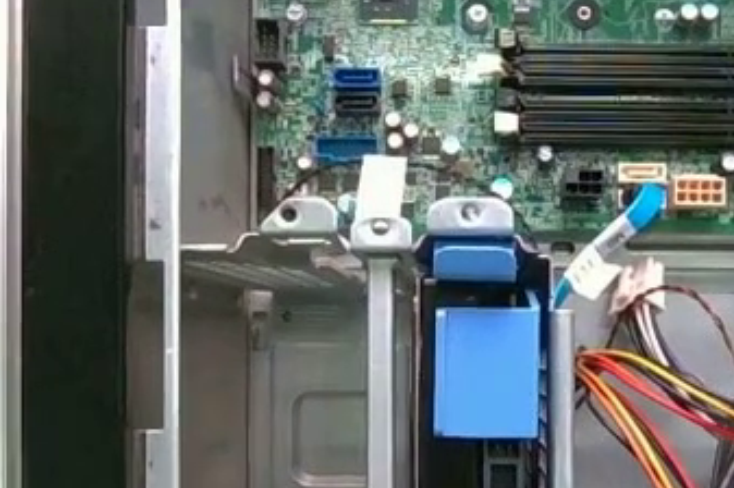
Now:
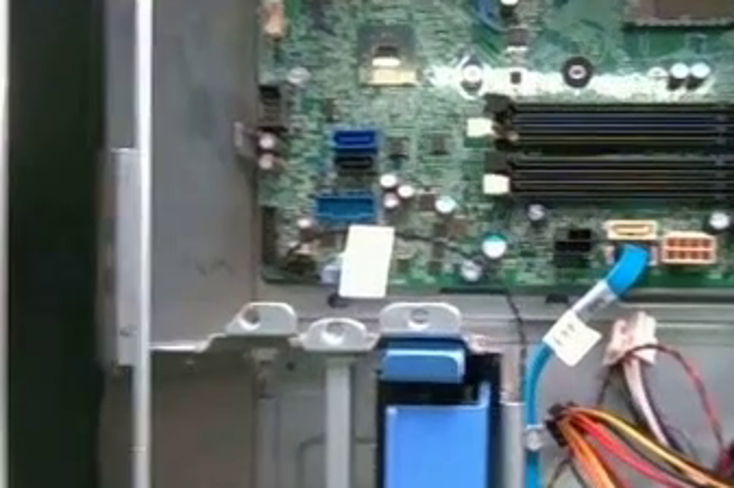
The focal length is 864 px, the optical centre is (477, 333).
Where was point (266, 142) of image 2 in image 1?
[264, 79]
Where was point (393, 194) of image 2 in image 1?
[397, 134]
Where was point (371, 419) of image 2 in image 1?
[411, 329]
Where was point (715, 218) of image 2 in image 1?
[726, 160]
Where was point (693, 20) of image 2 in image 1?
out of view
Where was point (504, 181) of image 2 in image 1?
[513, 119]
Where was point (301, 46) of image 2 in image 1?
out of view
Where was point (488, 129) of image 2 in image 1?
[496, 66]
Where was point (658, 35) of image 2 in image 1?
out of view
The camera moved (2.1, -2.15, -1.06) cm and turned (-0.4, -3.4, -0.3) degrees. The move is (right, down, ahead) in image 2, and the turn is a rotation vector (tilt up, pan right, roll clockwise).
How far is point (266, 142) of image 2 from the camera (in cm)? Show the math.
Match in image 1: (264, 79)
Lens distortion: small
Corrected for the turn = (264, 79) rotated by (0.4, 3.4, 0.3) degrees = (319, 75)
Disparity in y = 75 - 142 = -67 px
Pixels from centre = 75 - 333 = -258 px
Depth = (focal length * move down - pixels from centre * move ahead) / disparity = (864 * (-2.15) - (-258) * (-1.06)) / (-67) = (-1857.6 - 273.48) / (-67) = -2131.08 / (-67) = 31.8 cm
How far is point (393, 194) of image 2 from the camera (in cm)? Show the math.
Match in image 1: (397, 134)
Lens distortion: small
Corrected for the turn = (397, 134) rotated by (0.4, 3.4, 0.3) degrees = (449, 128)
Disparity in y = 128 - 194 = -66 px
Pixels from centre = 128 - 333 = -205 px
Depth = (focal length * move down - pixels from centre * move ahead) / disparity = (864 * (-2.15) - (-205) * (-1.06)) / (-66) = (-1857.6 - 217.3) / (-66) = -2074.9 / (-66) = 31.4 cm
